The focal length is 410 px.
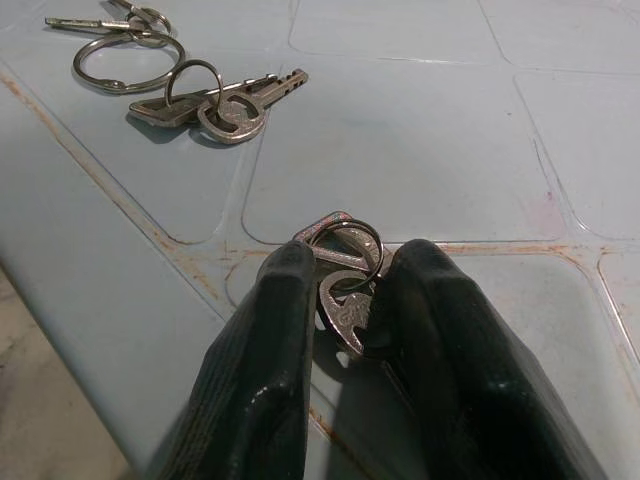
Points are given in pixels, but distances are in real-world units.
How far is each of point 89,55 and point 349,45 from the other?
113mm

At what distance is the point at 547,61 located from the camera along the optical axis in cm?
19.4

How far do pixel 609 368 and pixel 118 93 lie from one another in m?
0.18

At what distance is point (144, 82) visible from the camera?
157mm

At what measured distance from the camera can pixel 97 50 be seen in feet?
0.56

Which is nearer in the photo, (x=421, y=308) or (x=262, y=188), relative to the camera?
(x=421, y=308)

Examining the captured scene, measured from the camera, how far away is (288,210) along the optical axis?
123 millimetres

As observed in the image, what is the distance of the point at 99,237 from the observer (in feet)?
0.37

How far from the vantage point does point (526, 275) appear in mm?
115

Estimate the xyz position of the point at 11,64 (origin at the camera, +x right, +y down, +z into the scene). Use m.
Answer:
(-0.124, -0.067, 0.159)

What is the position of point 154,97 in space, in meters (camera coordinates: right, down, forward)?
(-0.064, -0.052, 0.153)

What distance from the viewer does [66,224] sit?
11.5cm

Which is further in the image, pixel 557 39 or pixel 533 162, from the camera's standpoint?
pixel 557 39

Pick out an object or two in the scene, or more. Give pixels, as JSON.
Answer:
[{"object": "ring", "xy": [342, 263]}]

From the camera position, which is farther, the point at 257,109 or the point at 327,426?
the point at 257,109

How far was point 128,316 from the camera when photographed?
98mm

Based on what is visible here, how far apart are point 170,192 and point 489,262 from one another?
0.10 meters
